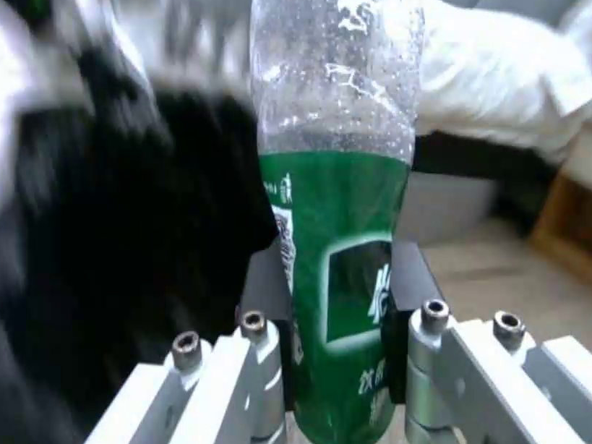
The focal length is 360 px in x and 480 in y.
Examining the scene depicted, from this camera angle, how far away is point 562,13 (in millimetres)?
1357

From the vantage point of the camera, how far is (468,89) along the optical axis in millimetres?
972

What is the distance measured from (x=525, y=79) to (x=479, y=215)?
440mm

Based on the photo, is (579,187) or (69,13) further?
(579,187)

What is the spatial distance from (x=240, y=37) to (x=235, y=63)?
3.6 cm

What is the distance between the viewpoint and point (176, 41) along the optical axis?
0.607 meters

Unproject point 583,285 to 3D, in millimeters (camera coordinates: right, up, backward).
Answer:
(1075, -178, -1301)

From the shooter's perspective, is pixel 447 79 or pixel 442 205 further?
pixel 442 205

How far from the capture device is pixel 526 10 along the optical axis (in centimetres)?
136.7

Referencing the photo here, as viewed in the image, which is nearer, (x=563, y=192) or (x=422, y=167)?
(x=422, y=167)

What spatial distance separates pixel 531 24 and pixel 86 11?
56.48 inches

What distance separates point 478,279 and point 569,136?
0.568 meters

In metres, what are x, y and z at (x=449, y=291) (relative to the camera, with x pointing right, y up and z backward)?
(0.442, -0.149, -1.020)

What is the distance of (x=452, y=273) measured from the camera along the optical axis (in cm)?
110.2

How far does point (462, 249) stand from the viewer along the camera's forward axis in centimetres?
126.2

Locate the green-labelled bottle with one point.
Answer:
[337,188]

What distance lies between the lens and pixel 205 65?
0.643 meters

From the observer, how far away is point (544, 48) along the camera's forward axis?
1165 mm
